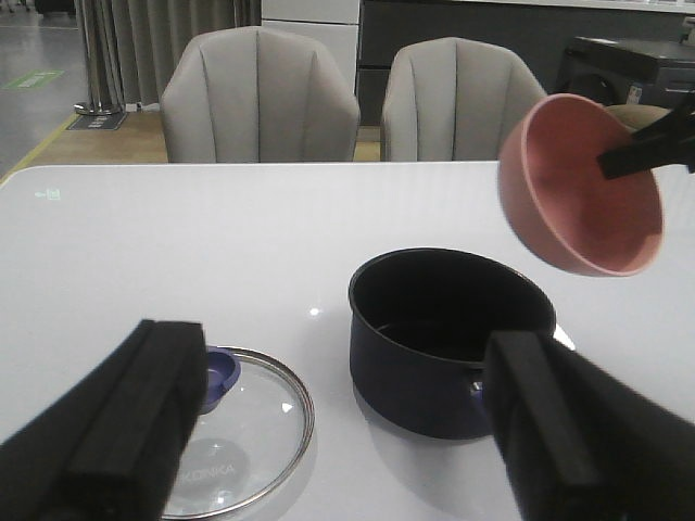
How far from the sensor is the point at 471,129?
1.457 m

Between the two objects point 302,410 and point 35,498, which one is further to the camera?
point 302,410

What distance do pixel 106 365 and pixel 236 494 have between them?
1.062 feet

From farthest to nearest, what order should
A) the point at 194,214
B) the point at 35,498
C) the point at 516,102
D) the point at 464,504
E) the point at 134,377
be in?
the point at 516,102 → the point at 194,214 → the point at 464,504 → the point at 134,377 → the point at 35,498

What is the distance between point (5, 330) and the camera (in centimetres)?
51.0

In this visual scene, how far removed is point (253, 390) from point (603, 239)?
30.5 cm

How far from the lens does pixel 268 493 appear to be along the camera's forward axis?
1.200 ft

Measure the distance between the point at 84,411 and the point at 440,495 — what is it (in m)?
0.353

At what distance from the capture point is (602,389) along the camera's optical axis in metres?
0.082

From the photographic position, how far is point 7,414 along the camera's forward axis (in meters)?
0.421

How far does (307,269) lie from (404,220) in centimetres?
19.8

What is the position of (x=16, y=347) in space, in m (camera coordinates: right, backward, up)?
(-0.303, -0.490, -0.102)

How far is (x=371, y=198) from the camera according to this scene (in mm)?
840

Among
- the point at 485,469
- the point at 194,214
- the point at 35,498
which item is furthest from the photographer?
the point at 194,214

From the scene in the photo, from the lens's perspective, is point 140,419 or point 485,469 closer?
point 140,419

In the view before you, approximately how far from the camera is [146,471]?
0.076 m

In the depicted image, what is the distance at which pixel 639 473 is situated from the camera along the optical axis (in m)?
0.071

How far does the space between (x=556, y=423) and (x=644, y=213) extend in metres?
0.357

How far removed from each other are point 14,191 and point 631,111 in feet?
5.766

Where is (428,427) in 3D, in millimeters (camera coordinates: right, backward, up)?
(62, -412, -147)

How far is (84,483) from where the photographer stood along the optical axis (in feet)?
0.229

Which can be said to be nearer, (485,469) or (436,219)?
(485,469)

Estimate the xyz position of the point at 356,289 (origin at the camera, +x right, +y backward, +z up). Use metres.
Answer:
(0.007, -0.463, -0.046)
